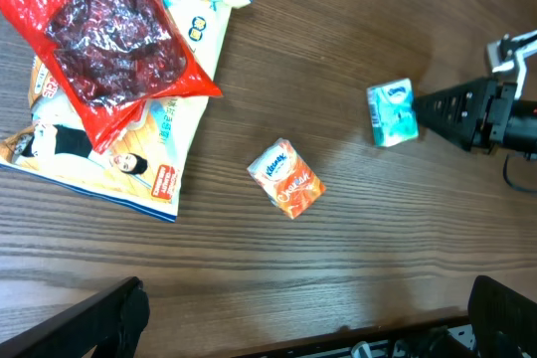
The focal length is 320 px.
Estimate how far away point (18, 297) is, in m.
0.272
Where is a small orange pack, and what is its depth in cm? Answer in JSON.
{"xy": [280, 172], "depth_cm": 32.9}
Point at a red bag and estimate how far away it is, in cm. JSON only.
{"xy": [107, 44], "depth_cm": 22.2}
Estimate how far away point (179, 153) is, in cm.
27.0
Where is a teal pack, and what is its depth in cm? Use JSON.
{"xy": [391, 95], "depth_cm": 38.1}
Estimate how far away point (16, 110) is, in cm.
24.8
